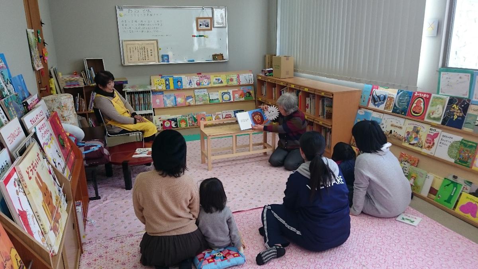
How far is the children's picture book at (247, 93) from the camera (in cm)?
643.0
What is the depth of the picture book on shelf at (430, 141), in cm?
326.1
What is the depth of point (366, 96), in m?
4.090
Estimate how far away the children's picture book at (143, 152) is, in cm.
373.0
